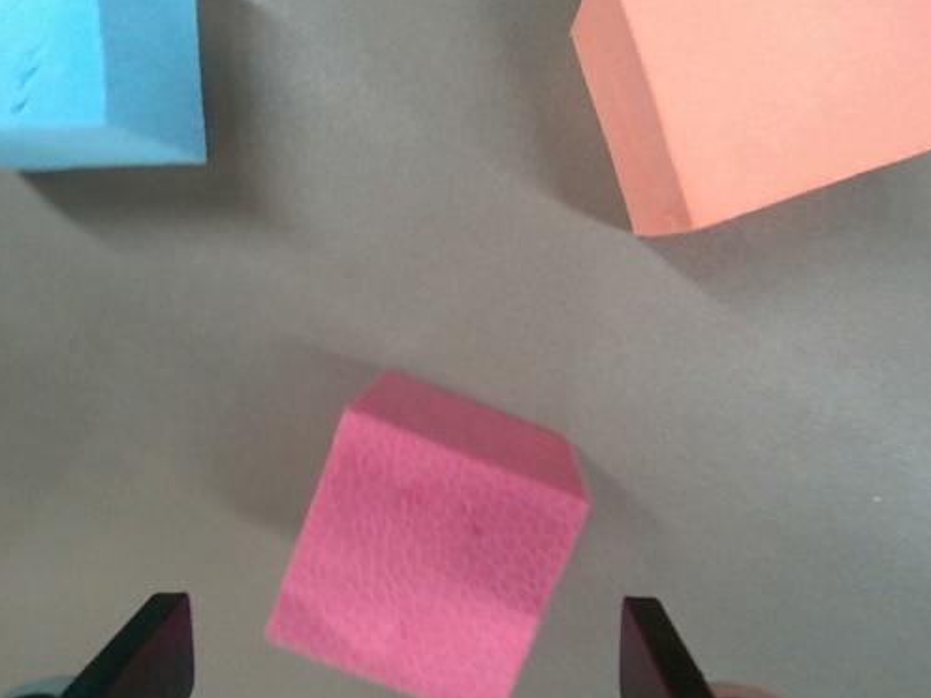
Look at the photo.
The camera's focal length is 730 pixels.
1. Quick one: is the light blue block at (21, 34) leftward of the tool tip?
1: No 2: Yes
2: Yes
2. How far laterally do the gripper fingers have to travel to be aligned with the pink block at (442, 523)?
Right: 0.3 inches
3. Robot, how far up or down in your own frame do you need to shift to line up with the pink block at (442, 523)?
1: down: 1.0 inches 2: up: 1.0 inches
2: up: 1.0 inches
